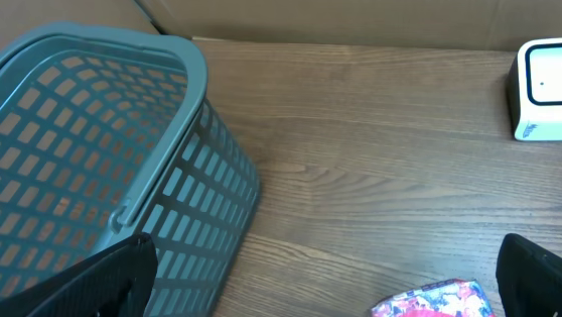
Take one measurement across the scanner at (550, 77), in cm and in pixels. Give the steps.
True span: about 14.1 cm
Opposite edges: (547, 38), (555, 140)
Span in pixels = sqrt((555 - 547)^2 + (140 - 38)^2) = 102 px
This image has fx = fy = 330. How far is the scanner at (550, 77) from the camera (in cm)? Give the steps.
Depth = focal length * true span / span in pixels = 330 * 14.1 / 102 = 45.6 cm
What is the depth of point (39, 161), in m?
0.428
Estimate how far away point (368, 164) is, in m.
0.519
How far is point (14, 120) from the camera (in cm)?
39.7
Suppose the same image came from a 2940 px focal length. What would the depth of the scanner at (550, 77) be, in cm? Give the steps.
Depth = focal length * true span / span in pixels = 2940 * 14.1 / 102 = 406.4 cm
